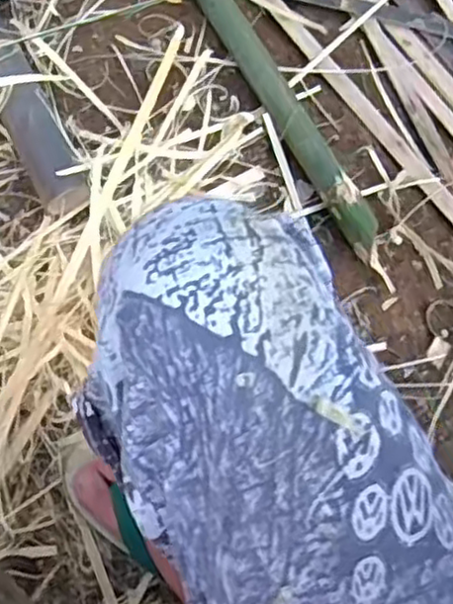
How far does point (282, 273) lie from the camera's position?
12.65 inches

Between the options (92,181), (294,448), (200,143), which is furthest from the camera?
(200,143)

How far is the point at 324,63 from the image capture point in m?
0.864

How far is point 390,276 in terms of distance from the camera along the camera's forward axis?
2.664 ft

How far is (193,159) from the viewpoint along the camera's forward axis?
81.1cm

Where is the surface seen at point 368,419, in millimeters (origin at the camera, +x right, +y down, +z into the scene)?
(65, 52, 348)

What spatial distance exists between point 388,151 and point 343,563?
1.983 ft

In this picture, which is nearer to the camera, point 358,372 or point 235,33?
point 358,372

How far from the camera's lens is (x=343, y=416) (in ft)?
1.104

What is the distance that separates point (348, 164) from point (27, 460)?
495mm

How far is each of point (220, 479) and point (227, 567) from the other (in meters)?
0.060

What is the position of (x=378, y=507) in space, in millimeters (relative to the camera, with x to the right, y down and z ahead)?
(69, 92, 355)

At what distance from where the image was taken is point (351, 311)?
2.644 feet

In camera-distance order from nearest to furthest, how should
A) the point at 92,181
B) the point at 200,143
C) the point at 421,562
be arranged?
1. the point at 421,562
2. the point at 92,181
3. the point at 200,143

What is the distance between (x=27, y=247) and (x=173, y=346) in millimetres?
484

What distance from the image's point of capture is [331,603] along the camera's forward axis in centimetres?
37.1

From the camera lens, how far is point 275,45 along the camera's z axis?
878 millimetres

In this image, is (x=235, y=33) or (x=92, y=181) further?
(x=235, y=33)

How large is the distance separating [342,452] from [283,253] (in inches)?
3.70

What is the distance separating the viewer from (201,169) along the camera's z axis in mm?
813

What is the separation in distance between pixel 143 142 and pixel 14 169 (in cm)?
15.9

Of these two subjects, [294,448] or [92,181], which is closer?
[294,448]

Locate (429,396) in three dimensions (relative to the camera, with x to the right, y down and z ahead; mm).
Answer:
(214, 93, 792)
